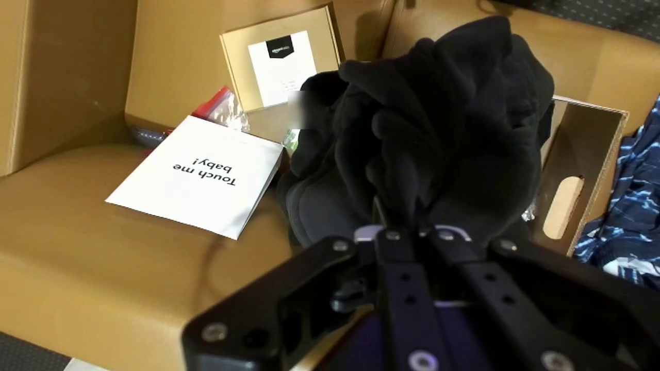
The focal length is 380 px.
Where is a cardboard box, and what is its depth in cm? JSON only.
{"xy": [281, 62], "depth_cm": 78.7}
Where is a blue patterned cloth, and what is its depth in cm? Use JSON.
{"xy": [624, 206], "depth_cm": 77.3}
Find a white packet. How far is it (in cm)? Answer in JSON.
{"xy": [196, 178], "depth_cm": 72.6}
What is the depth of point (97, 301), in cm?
55.6
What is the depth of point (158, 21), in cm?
86.9
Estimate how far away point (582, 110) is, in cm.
60.7
